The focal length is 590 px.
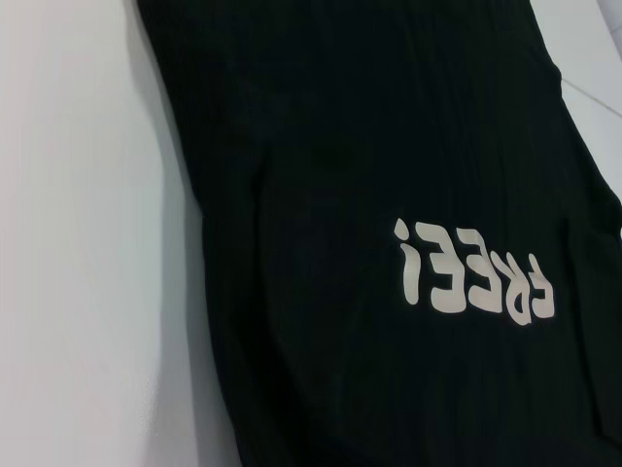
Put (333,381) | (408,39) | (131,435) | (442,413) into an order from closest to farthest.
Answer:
1. (131,435)
2. (333,381)
3. (442,413)
4. (408,39)

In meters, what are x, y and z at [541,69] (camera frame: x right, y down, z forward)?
(0.224, -0.159, 0.565)

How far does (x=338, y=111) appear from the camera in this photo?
0.310m

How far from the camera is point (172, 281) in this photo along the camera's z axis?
0.692 ft

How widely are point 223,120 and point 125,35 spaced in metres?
0.052

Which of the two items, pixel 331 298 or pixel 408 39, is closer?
pixel 331 298

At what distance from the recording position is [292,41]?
0.305 metres

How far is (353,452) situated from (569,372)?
22.2 centimetres

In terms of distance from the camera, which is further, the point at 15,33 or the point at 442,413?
the point at 442,413

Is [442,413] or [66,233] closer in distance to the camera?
[66,233]

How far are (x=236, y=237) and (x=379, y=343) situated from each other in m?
0.088

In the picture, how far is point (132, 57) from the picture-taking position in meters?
0.237

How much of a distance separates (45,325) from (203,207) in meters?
0.073

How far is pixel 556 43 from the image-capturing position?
2.200 feet

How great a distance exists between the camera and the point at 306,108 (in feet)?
0.946

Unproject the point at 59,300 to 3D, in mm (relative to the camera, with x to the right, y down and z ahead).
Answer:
(-74, 19, 182)

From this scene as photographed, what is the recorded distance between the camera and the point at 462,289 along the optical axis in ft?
1.092

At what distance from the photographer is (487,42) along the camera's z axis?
496 millimetres

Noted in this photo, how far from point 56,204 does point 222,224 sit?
57 mm

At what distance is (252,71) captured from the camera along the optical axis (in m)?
0.266

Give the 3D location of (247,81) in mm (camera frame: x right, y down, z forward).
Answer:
(-25, -68, 258)

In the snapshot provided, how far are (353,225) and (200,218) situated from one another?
0.080 meters

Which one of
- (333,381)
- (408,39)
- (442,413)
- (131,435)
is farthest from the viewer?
(408,39)
